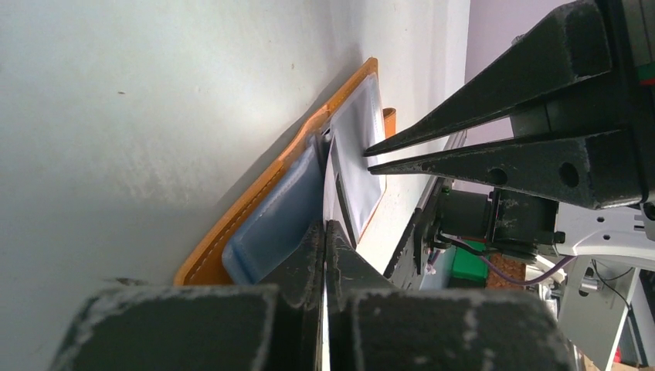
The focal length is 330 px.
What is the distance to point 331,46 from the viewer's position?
0.526 feet

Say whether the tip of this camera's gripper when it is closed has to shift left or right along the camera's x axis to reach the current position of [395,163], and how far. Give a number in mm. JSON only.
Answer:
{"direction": "right", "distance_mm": 36}

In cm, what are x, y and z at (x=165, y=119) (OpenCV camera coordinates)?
(-4.4, -1.8, 8.9)

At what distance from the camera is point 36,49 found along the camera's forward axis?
0.06 m

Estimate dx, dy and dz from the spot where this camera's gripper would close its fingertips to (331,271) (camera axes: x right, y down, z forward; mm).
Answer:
(2, 5, -62)

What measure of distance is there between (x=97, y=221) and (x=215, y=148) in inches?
1.54

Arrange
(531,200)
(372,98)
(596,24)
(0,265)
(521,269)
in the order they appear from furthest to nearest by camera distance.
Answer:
1. (521,269)
2. (531,200)
3. (372,98)
4. (596,24)
5. (0,265)

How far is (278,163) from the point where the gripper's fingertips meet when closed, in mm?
37

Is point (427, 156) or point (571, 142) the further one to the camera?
point (427, 156)

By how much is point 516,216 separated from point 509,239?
0.03 metres

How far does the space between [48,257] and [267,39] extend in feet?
0.30

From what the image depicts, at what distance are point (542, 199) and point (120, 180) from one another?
0.42 meters

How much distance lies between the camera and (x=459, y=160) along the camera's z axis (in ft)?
0.47

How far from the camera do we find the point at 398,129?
11.06 inches

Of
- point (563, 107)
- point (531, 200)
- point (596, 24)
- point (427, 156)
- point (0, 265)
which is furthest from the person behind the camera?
point (531, 200)

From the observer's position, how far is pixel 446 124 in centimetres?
14.4

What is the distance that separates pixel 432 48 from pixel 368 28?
0.593 feet

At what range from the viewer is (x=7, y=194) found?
2.45 inches

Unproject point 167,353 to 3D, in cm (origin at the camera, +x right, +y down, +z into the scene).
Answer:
(-1.5, 1.5, 3.0)

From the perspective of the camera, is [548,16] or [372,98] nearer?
[548,16]

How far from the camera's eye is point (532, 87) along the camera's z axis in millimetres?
107

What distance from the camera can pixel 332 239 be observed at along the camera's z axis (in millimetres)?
115

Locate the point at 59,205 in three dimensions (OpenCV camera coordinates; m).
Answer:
(-0.057, 0.004, 0.070)

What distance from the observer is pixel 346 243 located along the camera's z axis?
112 millimetres

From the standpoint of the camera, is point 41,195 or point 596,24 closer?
point 41,195

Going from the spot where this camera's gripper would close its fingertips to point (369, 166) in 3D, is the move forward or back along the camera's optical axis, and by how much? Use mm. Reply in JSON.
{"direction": "forward", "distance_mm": 56}
